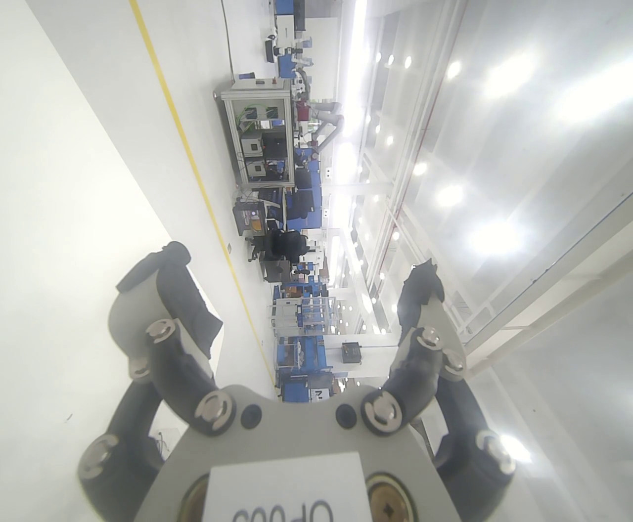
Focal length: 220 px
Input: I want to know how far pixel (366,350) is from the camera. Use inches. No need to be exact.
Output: approximately 244 in
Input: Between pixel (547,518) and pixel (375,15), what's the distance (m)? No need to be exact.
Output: approximately 9.38 m
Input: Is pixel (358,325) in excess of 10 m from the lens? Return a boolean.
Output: false
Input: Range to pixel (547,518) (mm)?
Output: approximately 3033 mm
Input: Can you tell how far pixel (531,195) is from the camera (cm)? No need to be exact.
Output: approximately 276 cm
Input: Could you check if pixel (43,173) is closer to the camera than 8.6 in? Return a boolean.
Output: false
